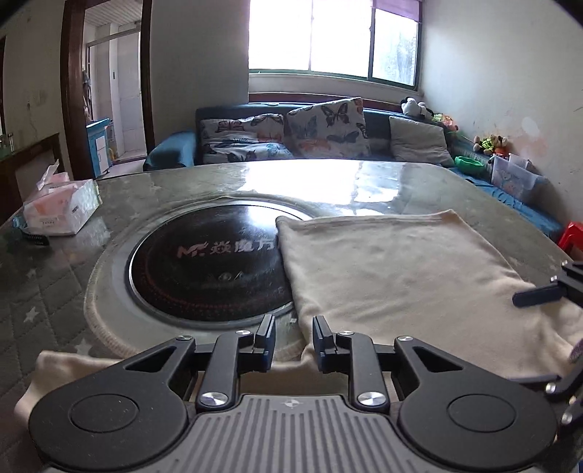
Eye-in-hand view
In camera coordinates, the spot at <179, 100> has a depth of 1.71 meters.
Comparing the spot at <277, 44> and the spot at <423, 93>, the more distant object is the spot at <423, 93>.
The camera's distance to the spot at <431, 170> comes out to 0.63 meters.
When the spot at <284, 77> and the spot at <162, 312> are compared by distance to the camera, the closer is the spot at <162, 312>.
The distance from the camera to the spot at <278, 71> is 2.32 meters.
The actual distance between the spot at <423, 93> and the spot at <277, 44> is close to 1.80 meters.
